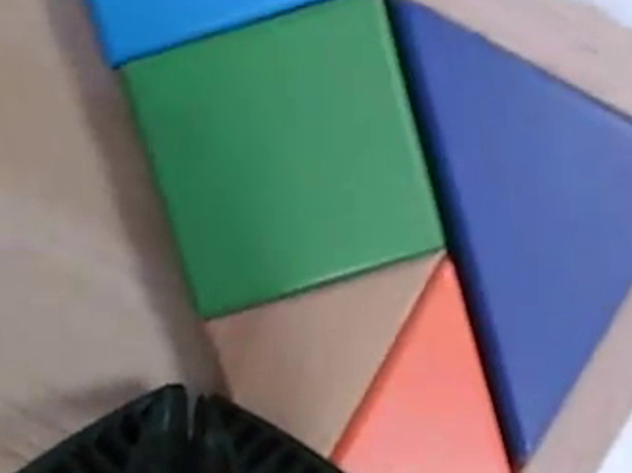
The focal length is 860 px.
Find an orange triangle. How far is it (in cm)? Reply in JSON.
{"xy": [432, 433], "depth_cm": 12.1}
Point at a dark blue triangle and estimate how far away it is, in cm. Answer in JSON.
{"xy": [547, 231], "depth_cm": 12.0}
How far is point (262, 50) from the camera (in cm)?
11.7
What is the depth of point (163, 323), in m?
0.127
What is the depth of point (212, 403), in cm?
11.8
